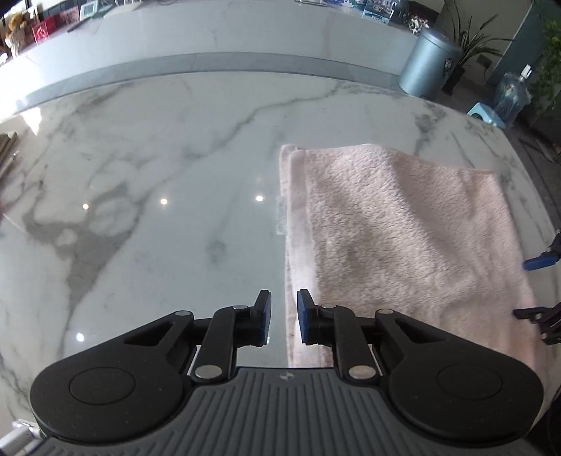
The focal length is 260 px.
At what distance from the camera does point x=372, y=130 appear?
30.5 cm

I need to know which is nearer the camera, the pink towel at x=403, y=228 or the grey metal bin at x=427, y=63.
the pink towel

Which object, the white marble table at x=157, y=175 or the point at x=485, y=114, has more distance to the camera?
the point at x=485, y=114

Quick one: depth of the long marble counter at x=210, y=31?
93.5 cm

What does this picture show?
A black two-fingered gripper is above a pale pinkish cloth spread on a glossy marble-patterned table, with a blue-grey container and some plants in the background.

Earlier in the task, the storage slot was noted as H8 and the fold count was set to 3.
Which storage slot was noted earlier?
The storage slot noted earlier was H8.

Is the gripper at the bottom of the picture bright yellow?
No, it's black.

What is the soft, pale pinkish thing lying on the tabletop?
It is a cloth that looks like a towel.

